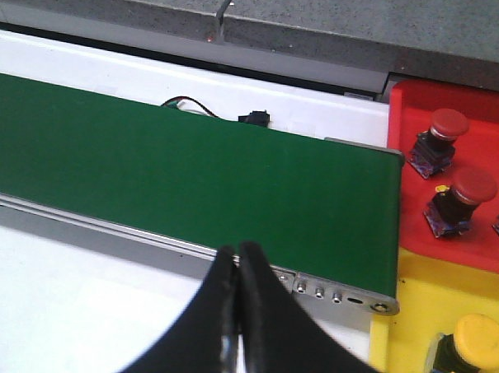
To remove the red button @ x=448, y=121 from the shot by discarding one half, right or left, which half goes?
Answer:
right
As seen from the camera, a string stretched from the gripper to the red button @ x=448, y=121 would run in which direction, left or right?
Answer:
right
In a depth visualization where nearer surfaces are drawn brighter, which would appear darker, the yellow button @ x=477, y=333 or the red button @ x=448, y=121?
Answer:
the red button
Suppose you list the objects from nearest to farthest relative to the camera. Is the yellow button @ x=477, y=333 listed later than the red button @ x=448, y=121?
Answer:
no
Between saying the yellow tray @ x=439, y=291 is on the photo's right and saying it is on the photo's left, which is the mistake, the first or the second?
Answer:
the second
